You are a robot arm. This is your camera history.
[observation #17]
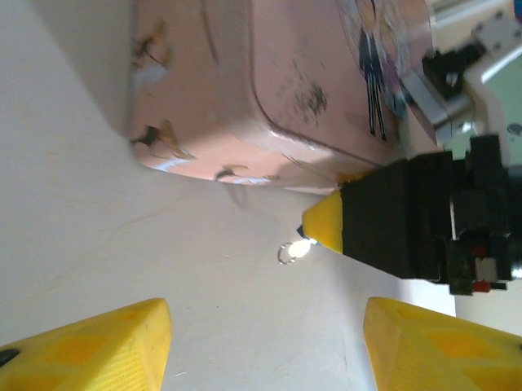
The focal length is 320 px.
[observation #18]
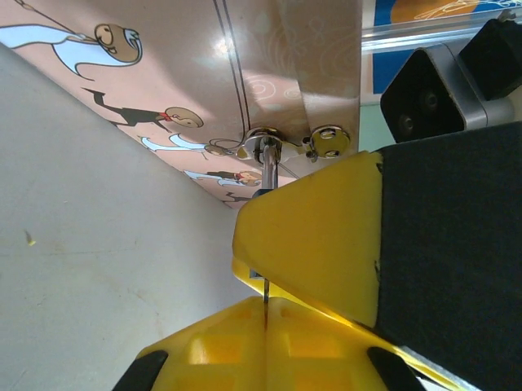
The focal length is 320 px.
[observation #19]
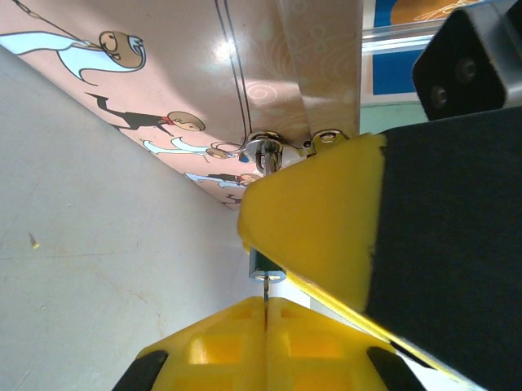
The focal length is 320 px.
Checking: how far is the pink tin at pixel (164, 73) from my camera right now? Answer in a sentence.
By my estimate, the pink tin at pixel (164, 73) is 7.8 centimeters from the camera.

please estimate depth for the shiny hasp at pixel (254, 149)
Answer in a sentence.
From where the picture was taken, the shiny hasp at pixel (254, 149) is about 11.1 centimeters away.

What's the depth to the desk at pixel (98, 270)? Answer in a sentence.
In this image, the depth of the desk at pixel (98, 270) is roughly 10.9 centimeters.

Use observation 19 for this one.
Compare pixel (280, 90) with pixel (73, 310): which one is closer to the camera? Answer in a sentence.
Checking pixel (280, 90) against pixel (73, 310), the one with less depth is pixel (280, 90).

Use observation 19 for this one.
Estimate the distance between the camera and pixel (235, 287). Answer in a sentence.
The photo places pixel (235, 287) at a depth of 23.5 centimeters.

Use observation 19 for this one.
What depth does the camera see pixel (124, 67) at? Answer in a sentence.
Pixel (124, 67) has a depth from the camera of 7.7 centimeters.

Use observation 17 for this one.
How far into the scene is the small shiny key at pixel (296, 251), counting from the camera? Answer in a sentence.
The small shiny key at pixel (296, 251) lies at roughly 25.8 centimeters from the camera.

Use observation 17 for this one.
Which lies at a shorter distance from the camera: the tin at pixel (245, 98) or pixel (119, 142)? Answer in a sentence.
Of the two, the tin at pixel (245, 98) and pixel (119, 142), the one nearest the camera is the tin at pixel (245, 98).

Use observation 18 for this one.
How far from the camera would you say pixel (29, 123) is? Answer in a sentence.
Relative to the camera, pixel (29, 123) sits at a depth of 8.6 centimeters.

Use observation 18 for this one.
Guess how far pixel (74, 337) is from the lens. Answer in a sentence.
Relative to the camera, pixel (74, 337) sits at a depth of 9.9 centimeters.

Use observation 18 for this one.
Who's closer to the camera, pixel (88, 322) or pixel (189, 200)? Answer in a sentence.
Looking at pixel (88, 322) and pixel (189, 200), the camera sits closer to pixel (88, 322).

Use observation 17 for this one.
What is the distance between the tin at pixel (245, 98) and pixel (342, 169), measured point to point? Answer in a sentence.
Taking depth into account, the tin at pixel (245, 98) and pixel (342, 169) are 7.9 centimeters apart.

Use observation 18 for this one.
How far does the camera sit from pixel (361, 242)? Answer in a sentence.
By my estimate, pixel (361, 242) is 6.0 centimeters from the camera.

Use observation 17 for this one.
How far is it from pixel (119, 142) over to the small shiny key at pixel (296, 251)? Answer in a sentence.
As the crow flies, pixel (119, 142) to the small shiny key at pixel (296, 251) is 15.7 centimeters.

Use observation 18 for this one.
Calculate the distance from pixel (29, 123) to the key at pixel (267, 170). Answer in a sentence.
The 3D distance between pixel (29, 123) and the key at pixel (267, 170) comes to 6.9 centimeters.

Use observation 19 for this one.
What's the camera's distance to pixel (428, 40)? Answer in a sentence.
Relative to the camera, pixel (428, 40) sits at a depth of 71.0 centimeters.

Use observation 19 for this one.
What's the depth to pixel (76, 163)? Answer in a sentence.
From the lens, pixel (76, 163) is about 10.0 centimeters away.

